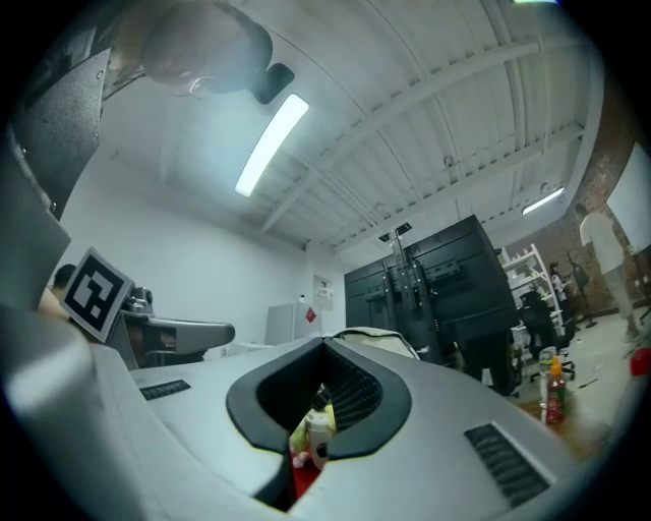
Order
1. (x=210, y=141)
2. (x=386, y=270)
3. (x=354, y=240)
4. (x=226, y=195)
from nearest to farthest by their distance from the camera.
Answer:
(x=386, y=270), (x=210, y=141), (x=226, y=195), (x=354, y=240)

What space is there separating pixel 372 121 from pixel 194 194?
2.617 metres

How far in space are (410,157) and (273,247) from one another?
251.7 cm

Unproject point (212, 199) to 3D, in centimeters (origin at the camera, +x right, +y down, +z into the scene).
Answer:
(-184.6, -94.7, 205.1)

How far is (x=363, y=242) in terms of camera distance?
3.058 m

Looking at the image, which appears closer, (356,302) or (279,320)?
(356,302)

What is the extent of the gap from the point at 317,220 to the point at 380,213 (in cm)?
113.3

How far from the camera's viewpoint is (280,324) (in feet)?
5.947

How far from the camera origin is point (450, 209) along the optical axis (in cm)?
235.6

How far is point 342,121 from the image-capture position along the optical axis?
4.359 feet

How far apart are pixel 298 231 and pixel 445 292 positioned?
263.5cm

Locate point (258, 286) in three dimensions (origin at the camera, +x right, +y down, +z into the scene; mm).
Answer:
(-1007, 412, 2152)

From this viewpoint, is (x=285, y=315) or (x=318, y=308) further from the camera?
(x=318, y=308)

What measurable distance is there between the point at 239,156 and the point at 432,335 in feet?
8.291

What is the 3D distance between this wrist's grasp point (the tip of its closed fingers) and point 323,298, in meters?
2.780

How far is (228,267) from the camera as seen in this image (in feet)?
6.318

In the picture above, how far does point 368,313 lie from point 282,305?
1192mm

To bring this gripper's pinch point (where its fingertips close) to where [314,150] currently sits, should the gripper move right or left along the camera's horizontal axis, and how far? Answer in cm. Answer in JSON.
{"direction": "left", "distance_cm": 13.6}

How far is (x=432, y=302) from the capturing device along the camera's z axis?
775mm

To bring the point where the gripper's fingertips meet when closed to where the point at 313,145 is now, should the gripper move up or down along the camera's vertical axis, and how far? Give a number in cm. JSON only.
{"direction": "up", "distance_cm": 138.7}

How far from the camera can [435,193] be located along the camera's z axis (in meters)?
2.095

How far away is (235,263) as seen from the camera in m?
2.023

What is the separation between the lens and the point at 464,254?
2.443ft

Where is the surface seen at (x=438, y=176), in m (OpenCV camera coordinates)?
(1.682, -1.233, 1.840)

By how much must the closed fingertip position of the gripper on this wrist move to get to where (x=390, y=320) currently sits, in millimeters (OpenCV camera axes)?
(401, 328, 772)

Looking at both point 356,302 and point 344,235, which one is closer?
point 356,302

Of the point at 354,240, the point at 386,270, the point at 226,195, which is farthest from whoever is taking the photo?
the point at 354,240
